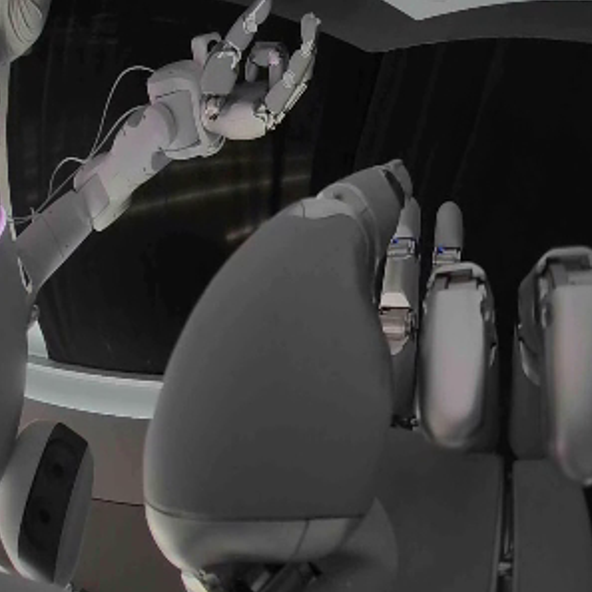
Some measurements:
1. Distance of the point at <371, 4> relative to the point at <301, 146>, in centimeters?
Around 77.0 centimeters.
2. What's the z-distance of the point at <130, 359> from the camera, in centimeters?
Around 145.5 centimeters.
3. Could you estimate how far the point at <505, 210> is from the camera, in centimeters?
Around 37.6 centimeters.
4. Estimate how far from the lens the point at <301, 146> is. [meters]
Around 1.033 meters.
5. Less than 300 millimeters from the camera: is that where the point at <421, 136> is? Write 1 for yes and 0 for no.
0
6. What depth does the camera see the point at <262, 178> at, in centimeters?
Around 107.9 centimeters.
